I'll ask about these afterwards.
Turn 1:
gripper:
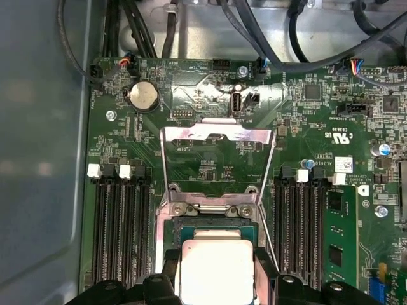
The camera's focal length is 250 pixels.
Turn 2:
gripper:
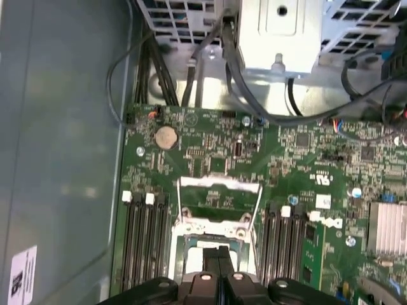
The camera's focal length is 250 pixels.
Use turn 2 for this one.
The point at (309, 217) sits 206 mm from the camera.
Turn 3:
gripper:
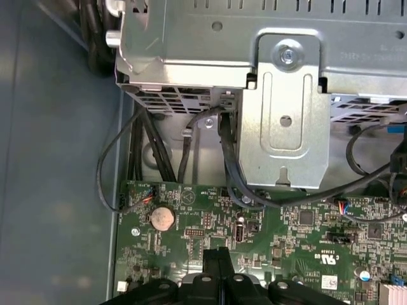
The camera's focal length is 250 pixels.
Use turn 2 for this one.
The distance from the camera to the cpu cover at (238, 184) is 228 mm.
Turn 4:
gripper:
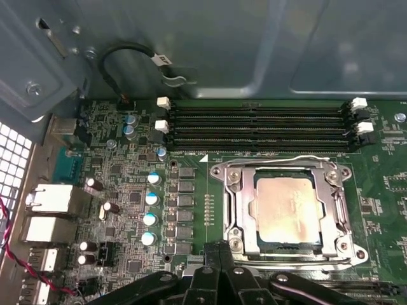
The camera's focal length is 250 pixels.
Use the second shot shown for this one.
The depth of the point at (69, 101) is 148 mm.
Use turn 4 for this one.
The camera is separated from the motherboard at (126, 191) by 183 mm.
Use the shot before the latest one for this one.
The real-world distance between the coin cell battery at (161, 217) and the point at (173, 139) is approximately 73 mm.
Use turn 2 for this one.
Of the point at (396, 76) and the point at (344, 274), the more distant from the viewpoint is the point at (344, 274).
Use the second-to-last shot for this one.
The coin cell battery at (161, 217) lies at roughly 214 mm from the camera.
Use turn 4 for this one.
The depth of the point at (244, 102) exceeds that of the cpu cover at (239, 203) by 35 mm.
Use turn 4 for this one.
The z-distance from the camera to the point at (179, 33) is 152 mm.
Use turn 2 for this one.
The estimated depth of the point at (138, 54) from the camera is 249 mm.
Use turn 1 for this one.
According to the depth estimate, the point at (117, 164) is 179 mm from the camera.
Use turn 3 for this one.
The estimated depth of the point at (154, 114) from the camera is 233 mm.
